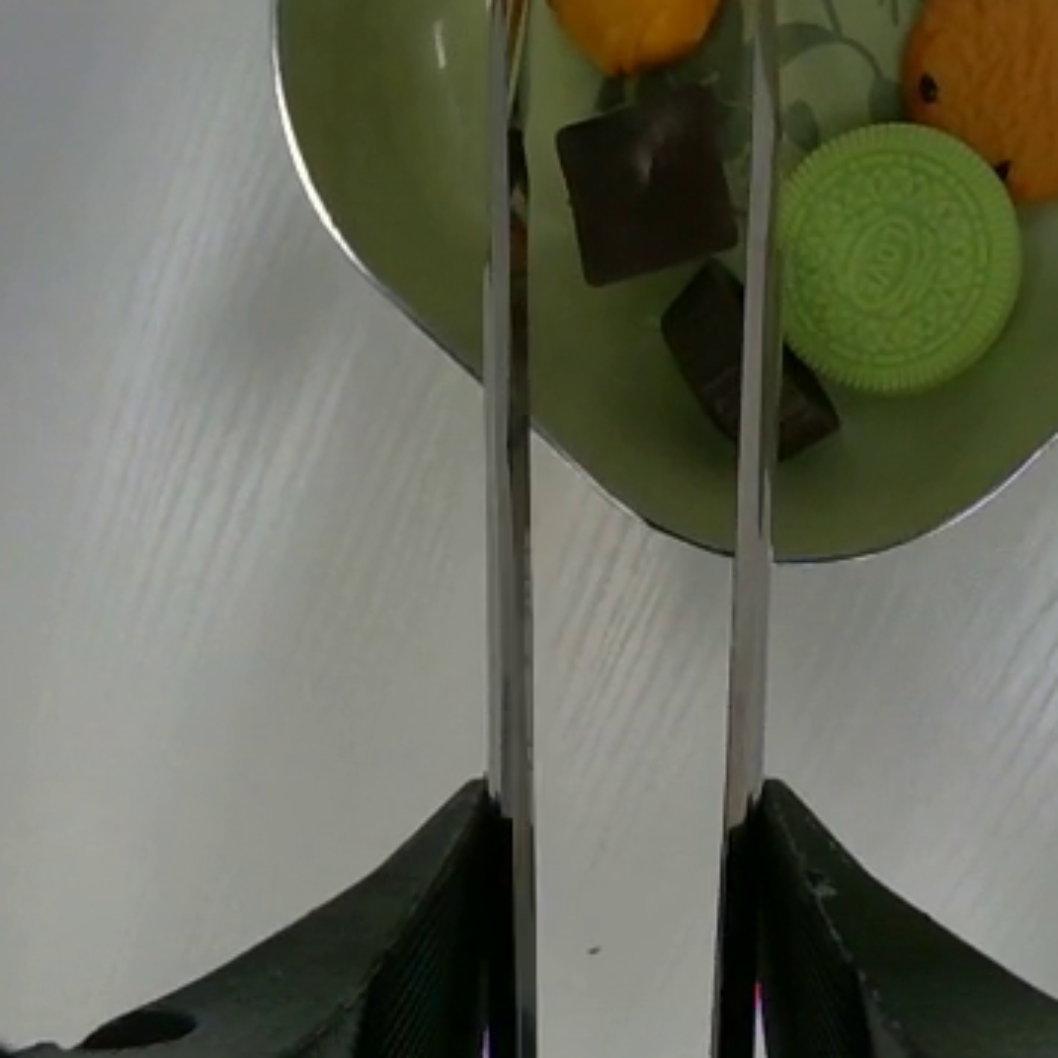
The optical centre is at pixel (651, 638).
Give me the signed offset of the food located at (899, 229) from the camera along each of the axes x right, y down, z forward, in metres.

(0.041, -0.067, 0.190)

